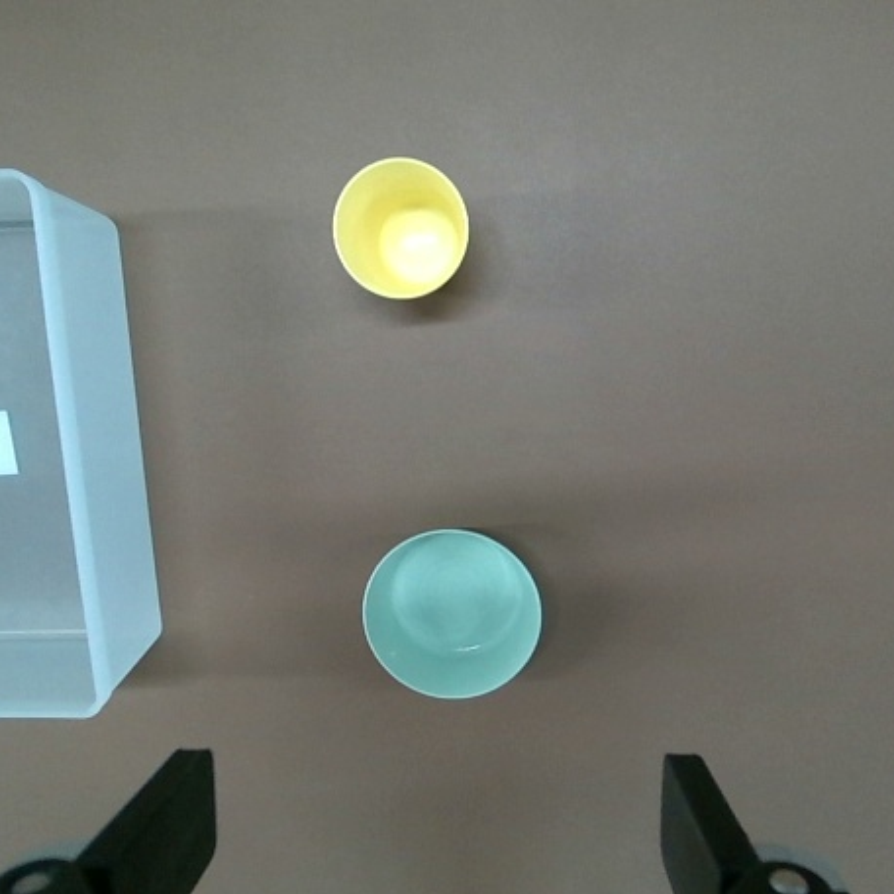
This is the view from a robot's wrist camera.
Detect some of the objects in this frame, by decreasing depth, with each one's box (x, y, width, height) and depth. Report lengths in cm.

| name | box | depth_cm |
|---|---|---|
| teal bowl | [363, 529, 178, 171] | 56.0 |
| yellow cup | [333, 157, 136, 143] | 49.8 |

